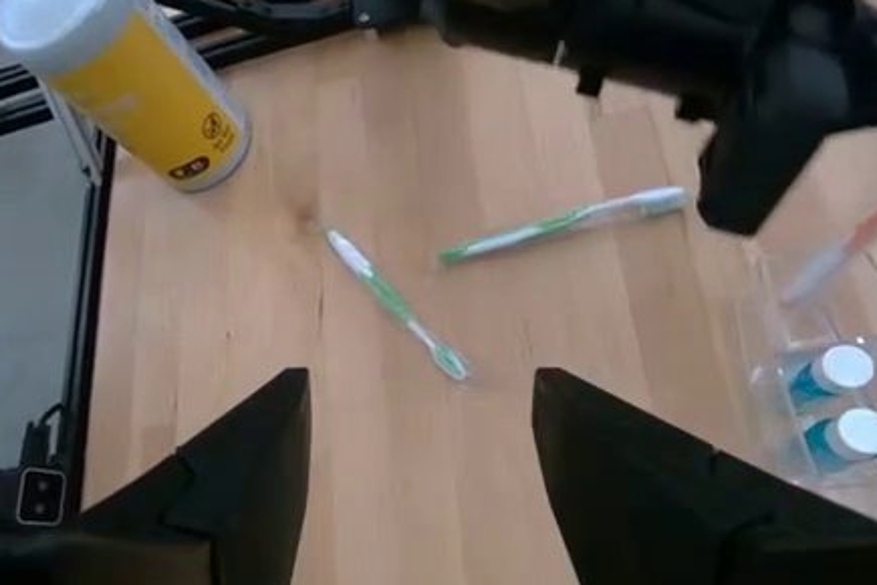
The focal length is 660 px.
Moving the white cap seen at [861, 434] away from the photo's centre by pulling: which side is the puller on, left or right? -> right
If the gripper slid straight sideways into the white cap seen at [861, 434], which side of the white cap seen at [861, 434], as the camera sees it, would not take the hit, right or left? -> right
